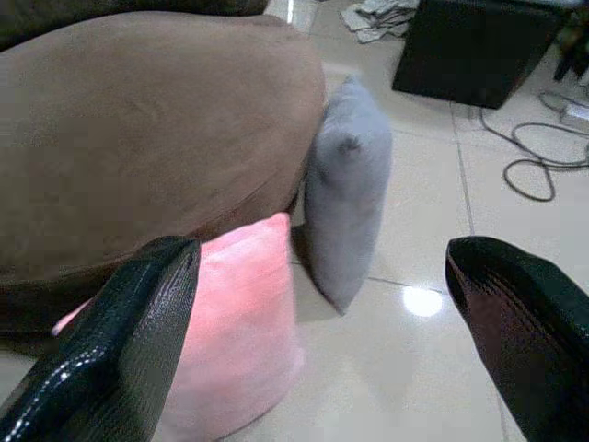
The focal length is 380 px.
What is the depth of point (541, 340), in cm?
6.7
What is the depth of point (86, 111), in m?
0.498
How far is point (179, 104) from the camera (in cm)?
51.8
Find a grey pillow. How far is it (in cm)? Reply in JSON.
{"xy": [345, 189], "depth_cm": 59.0}
